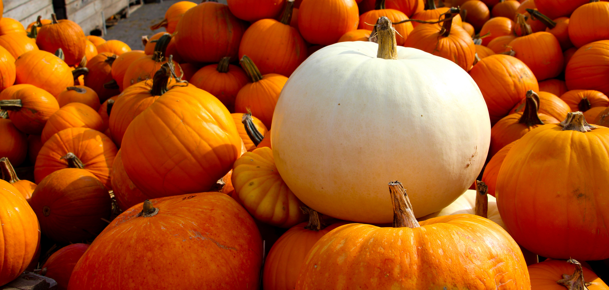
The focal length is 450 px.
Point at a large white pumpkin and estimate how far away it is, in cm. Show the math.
Position in the image: (379, 131)
Edge pixels: (271, 133), (490, 127)
Size in pixels = sqrt((490 - 271)**2 + (133 - 127)**2) = 219 px
Physical size ~ 36.1 cm
Distance = focal length * physical size / size in pixels = 450 * 36.1 / 219 = 74.2 cm
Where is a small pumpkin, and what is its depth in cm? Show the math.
Position in the image: (71, 205)
Edge pixels: (31, 198), (109, 212)
Size in pixels = sqrt((109 - 31)**2 + (212 - 198)**2) = 79 px
Physical size ~ 20.3 cm
Distance = focal length * physical size / size in pixels = 450 * 20.3 / 79 = 115.6 cm
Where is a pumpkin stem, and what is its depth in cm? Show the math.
Position in the image: (401, 206)
Edge pixels: (393, 181), (408, 227)
Size in pixels = sqrt((408 - 393)**2 + (227 - 181)**2) = 48 px
Physical size ~ 6.4 cm
Distance = focal length * physical size / size in pixels = 450 * 6.4 / 48 = 60.0 cm
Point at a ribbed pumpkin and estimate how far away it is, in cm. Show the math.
Position in the image: (180, 144)
Edge pixels: (127, 173), (230, 116)
Size in pixels = sqrt((230 - 127)**2 + (173 - 116)**2) = 118 px
Physical size ~ 24.0 cm
Distance = focal length * physical size / size in pixels = 450 * 24.0 / 118 = 91.5 cm
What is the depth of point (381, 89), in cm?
72.9
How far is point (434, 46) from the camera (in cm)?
140.0
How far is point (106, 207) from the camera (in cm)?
119.1
